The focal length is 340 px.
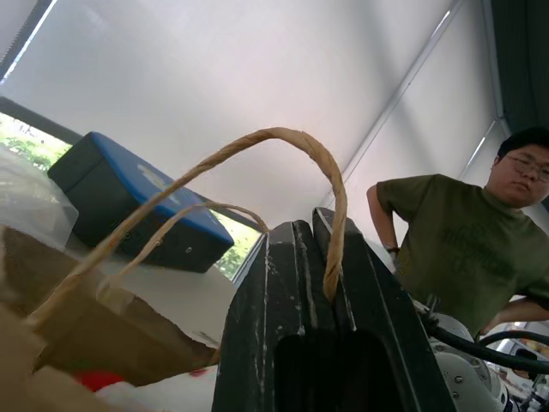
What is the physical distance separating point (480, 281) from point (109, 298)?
1141mm

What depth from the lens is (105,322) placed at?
0.163 meters

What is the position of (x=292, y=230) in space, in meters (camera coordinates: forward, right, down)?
(0.083, 0.004, 0.006)

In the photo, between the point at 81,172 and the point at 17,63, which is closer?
the point at 81,172

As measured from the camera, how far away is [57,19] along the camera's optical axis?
0.671 meters

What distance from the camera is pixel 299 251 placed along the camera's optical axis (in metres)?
0.072

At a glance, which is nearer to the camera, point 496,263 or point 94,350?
point 94,350

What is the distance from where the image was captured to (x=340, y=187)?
7.1 cm

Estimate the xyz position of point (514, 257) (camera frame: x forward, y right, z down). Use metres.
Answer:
(1.027, 0.728, 0.163)

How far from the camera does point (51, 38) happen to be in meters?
0.677

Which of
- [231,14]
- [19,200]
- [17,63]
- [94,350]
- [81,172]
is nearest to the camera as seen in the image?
[94,350]

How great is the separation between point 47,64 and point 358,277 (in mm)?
849

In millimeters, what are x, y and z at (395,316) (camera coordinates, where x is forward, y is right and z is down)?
(59, 21, 19)

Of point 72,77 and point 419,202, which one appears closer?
point 72,77

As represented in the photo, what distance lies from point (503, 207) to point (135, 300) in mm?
1166

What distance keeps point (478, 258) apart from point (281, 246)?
1160 millimetres

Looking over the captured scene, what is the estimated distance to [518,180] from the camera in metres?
1.011

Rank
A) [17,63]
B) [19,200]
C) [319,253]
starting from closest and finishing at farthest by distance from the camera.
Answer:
[319,253] → [19,200] → [17,63]

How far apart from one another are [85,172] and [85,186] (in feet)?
0.076

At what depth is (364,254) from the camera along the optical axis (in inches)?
2.72

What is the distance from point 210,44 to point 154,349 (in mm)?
916

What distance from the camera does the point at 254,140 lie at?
0.314ft

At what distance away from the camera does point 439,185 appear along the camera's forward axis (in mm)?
1138
